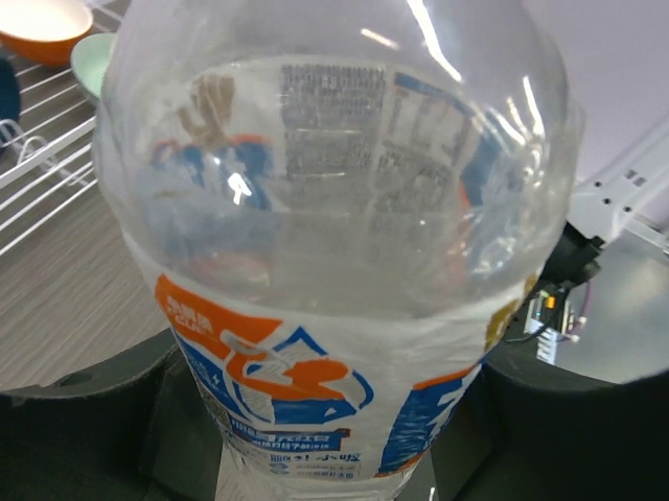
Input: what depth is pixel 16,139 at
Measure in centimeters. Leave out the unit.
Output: 45
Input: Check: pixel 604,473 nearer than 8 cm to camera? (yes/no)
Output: yes
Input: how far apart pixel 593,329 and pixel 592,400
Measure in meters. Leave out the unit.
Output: 0.60
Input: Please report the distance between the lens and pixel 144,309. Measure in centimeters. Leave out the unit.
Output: 40
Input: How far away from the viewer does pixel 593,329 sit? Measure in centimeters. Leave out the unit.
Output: 55
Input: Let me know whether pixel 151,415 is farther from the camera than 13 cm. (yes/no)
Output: no
